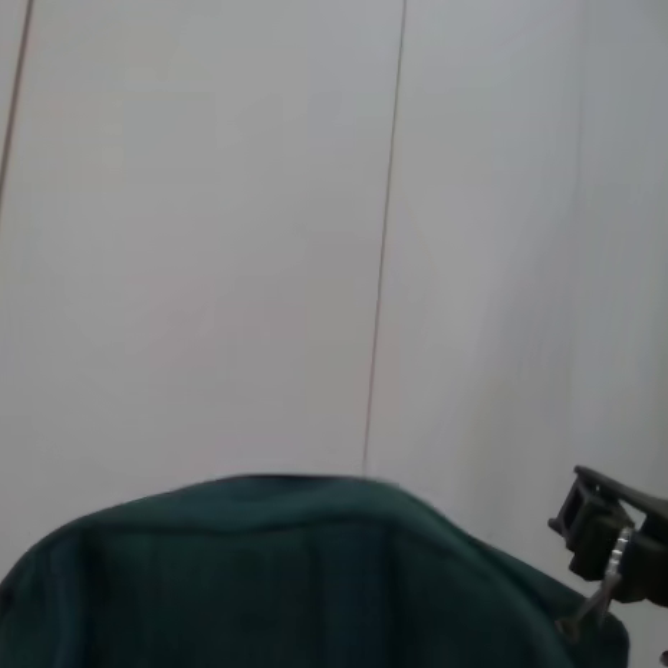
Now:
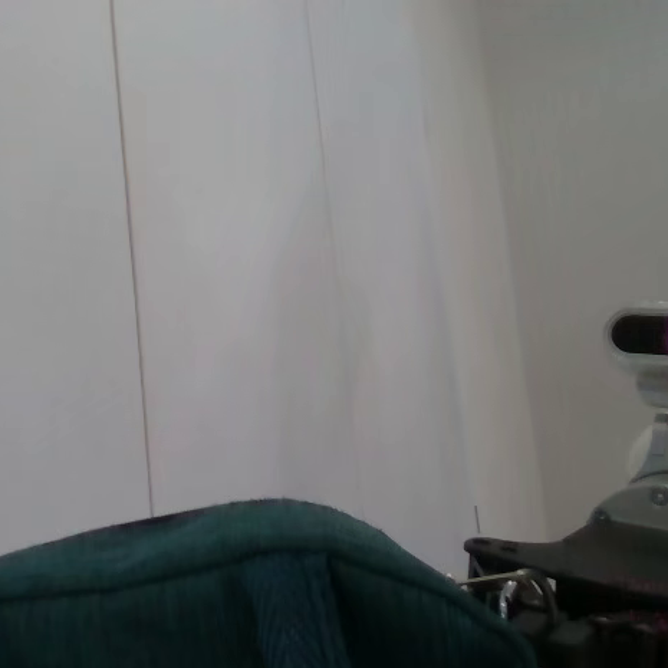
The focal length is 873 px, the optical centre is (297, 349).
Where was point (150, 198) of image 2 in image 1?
[404, 226]
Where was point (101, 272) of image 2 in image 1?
[351, 287]
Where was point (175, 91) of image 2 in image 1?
[445, 130]
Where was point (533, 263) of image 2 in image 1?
out of view
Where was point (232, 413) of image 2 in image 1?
[446, 435]
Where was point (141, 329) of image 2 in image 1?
[377, 343]
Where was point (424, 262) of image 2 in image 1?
[667, 321]
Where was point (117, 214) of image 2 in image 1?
[373, 237]
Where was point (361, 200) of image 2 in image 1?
[609, 251]
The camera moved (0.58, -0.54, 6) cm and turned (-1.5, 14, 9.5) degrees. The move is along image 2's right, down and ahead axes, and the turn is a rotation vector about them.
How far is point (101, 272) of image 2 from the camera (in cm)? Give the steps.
Same point in image 1: (351, 287)
Lens distortion: small
Without the rotation = (351, 287) rotated by (1.5, -14, -9.5) degrees = (123, 272)
Shift in x = 123 - 101 = 22 px
Pixels from centre = 123 - 297 = -174 px
Depth = (focal length * move right - pixels from centre * move ahead) / shift = (873 * 0.58 - (-174) * 6) / 22 = (506.34 - (-1044)) / 22 = 1550.34 / 22 = 70.5 cm
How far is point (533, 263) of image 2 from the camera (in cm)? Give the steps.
Same point in image 1: out of view, so can't triangulate
Depth by eye: about 171.2 cm
